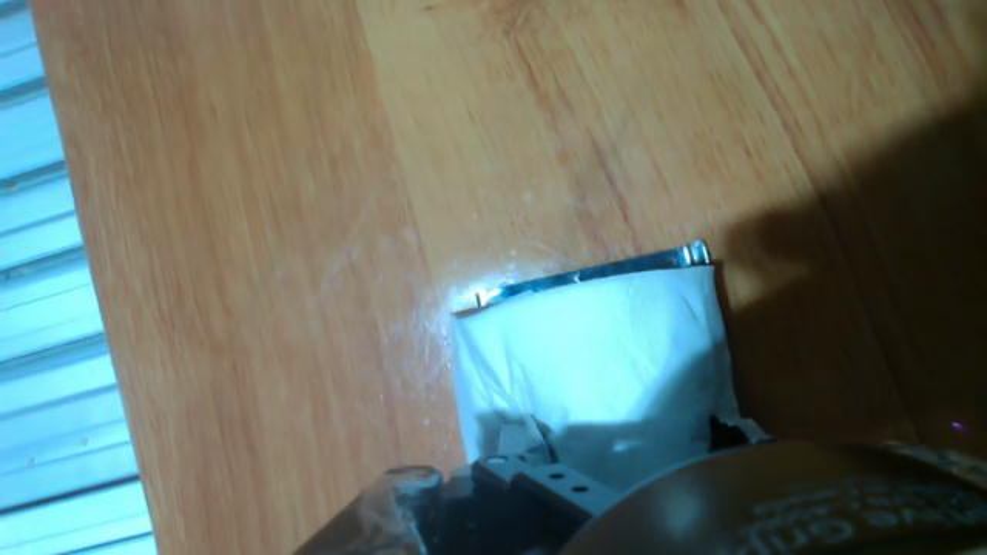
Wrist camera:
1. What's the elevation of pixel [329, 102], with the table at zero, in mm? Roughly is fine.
0
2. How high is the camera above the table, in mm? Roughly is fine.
313
